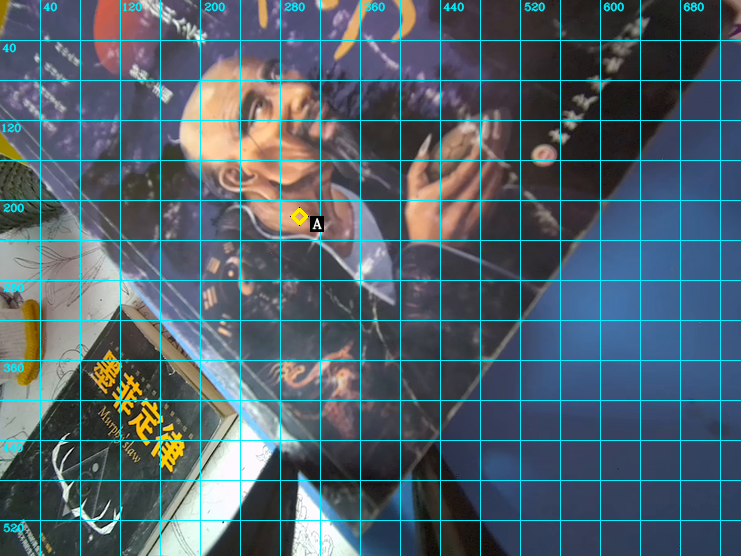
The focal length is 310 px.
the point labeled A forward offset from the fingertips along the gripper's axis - 20 mm
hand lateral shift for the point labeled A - 13 mm left
